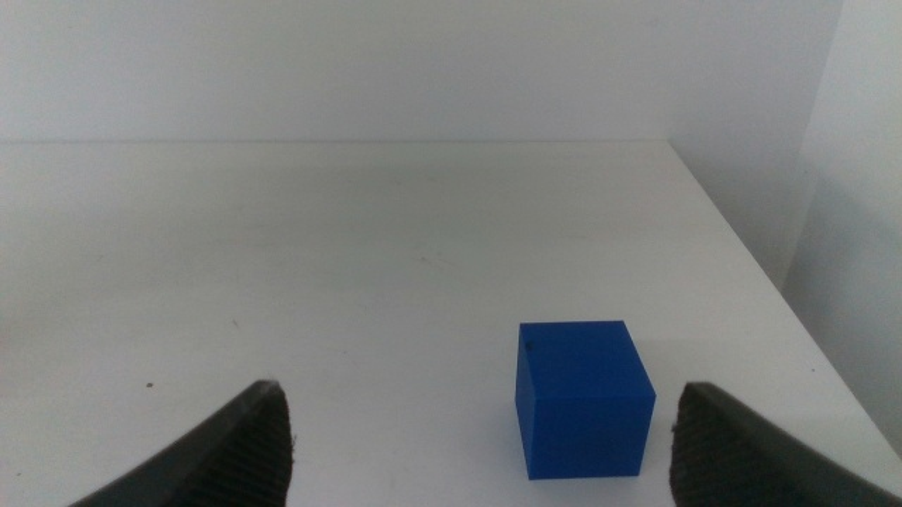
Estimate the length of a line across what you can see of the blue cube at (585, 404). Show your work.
True span: about 6.7 cm
Edges: (582, 323), (588, 476)
Span in the image = sqrt((588 - 582)^2 + (476 - 323)^2) = 153 px
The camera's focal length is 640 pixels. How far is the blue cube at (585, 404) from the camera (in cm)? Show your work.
Distance = focal length * true span / span in the image = 640 * 6.7 / 153 = 28.0 cm
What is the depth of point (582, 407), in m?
0.258
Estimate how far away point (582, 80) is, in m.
0.607
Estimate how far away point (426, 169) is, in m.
0.579
